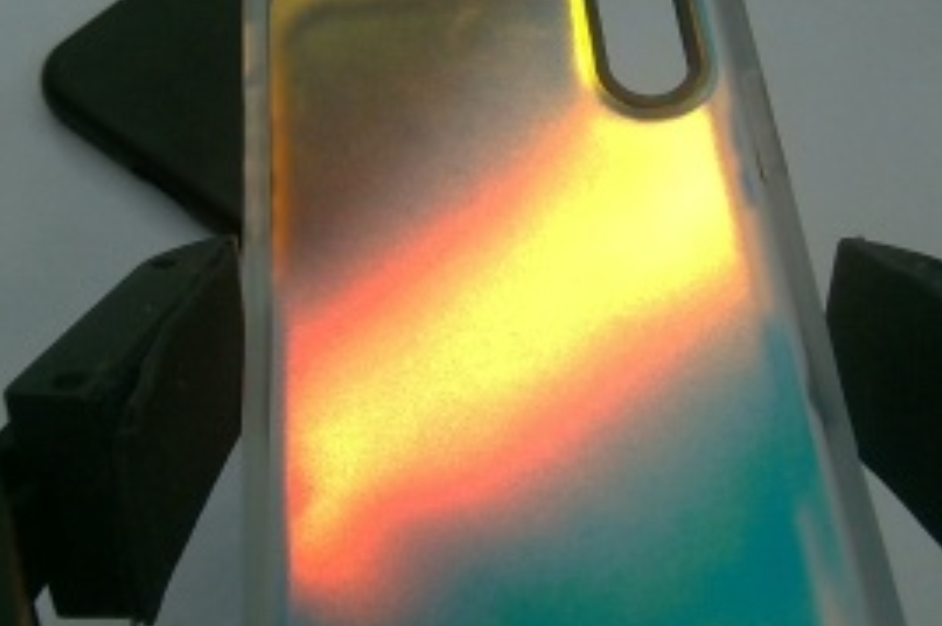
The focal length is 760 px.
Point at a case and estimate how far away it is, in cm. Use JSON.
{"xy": [520, 340], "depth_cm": 8.3}
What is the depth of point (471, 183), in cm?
8.9
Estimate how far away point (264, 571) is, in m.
0.077
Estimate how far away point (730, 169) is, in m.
0.089
